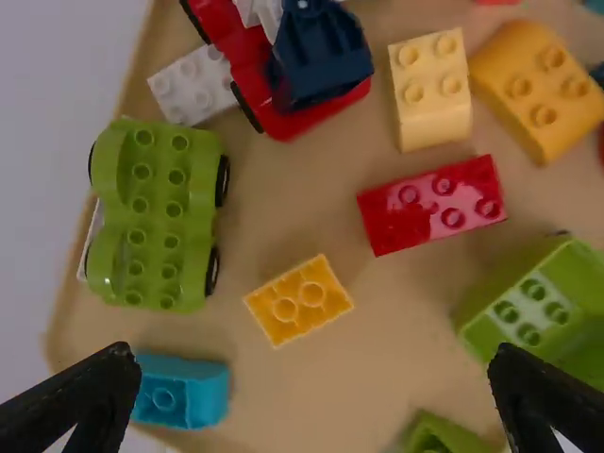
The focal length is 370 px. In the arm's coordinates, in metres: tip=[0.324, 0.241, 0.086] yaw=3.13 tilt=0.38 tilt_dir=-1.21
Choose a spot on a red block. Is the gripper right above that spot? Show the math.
Red block: at (451, 200)
Spot straight below the gripper: (337, 279)
Offset right in the picture ≈ 0.054 m
Offset up in the picture ≈ 0.040 m
Picture right, in the arm's axes = (cos(yaw), sin(yaw)) = (cos(3.13), sin(3.13)) = (-1.000, 0.012)
Picture up, in the arm's axes = (-sin(yaw), cos(yaw)) = (-0.012, -1.000)
Move = offset right × picture right + offset up × picture up = 0.054 × (-1.000, 0.012) + 0.040 × (-0.012, -1.000) = (-0.054, -0.039) m
Target = tip + move = (0.324, 0.241) + (-0.054, -0.039) = (0.270, 0.202) m
Length of the move = √((-0.054)² + (-0.039)²) = 0.067 m
Lined up (within 0.02 m)? 0.067 ≥ 0.02, so no
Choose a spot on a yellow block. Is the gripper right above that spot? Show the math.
Yellow block: at (294, 304)
Spot straight below the gripper: (337, 279)
Offset right in the picture ≈ -0.022 m
Offset up in the picture ≈ -0.014 m
Picture right, in the arm's axes = (cos(yaw), sin(yaw)) = (cos(3.13), sin(3.13)) = (-1.000, 0.012)
Picture up, in the arm's axes = (-sin(yaw), cos(yaw)) = (-0.012, -1.000)
Move = offset right × picture right + offset up × picture up = -0.022 × (-1.000, 0.012) + (-0.014) × (-0.012, -1.000) = (0.022, 0.014) m
Target = tip + move = (0.324, 0.241) + (0.022, 0.014) = (0.346, 0.255) m
Length of the move = √(0.022² + 0.014²) = 0.026 m
Lined up (within 0.02 m)? 0.026 ≥ 0.02, so no
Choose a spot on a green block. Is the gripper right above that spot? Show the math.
Green block: at (158, 174)
Spot straight below the gripper: (337, 279)
Offset right in the picture ≈ -0.087 m
Offset up in the picture ≈ 0.052 m
Picture right, in the arm's axes = (cos(yaw), sin(yaw)) = (cos(3.13), sin(3.13)) = (-1.000, 0.012)
Picture up, in the arm's axes = (-sin(yaw), cos(yaw)) = (-0.012, -1.000)
Move = offset right × picture right + offset up × picture up = -0.087 × (-1.000, 0.012) + 0.052 × (-0.012, -1.000) = (0.086, -0.053) m
Target = tip + move = (0.324, 0.241) + (0.086, -0.053) = (0.410, 0.188) m
Length of the move = √(0.086² + (-0.053)²) = 0.101 m
Lined up (within 0.02 m)? 0.101 ≥ 0.02, so no
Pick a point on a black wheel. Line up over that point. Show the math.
Black wheel: at (236, 90)
Spot straight below the gripper: (337, 279)
Offset right in the picture ≈ -0.046 m
Offset up in the picture ≈ 0.090 m
Picture right, in the arm's axes = (cos(yaw), sin(yaw)) = (cos(3.13), sin(3.13)) = (-1.000, 0.012)
Picture up, in the arm's axes = (-sin(yaw), cos(yaw)) = (-0.012, -1.000)
Move = offset right × picture right + offset up × picture up = -0.046 × (-1.000, 0.012) + 0.090 × (-0.012, -1.000) = (0.045, -0.091) m
Target = tip + move = (0.324, 0.241) + (0.045, -0.091) = (0.369, 0.150) m
Length of the move = √(0.045² + (-0.091)²) = 0.102 m
Lined up already (within 0.02 m)? 0.102 ≥ 0.02, so no
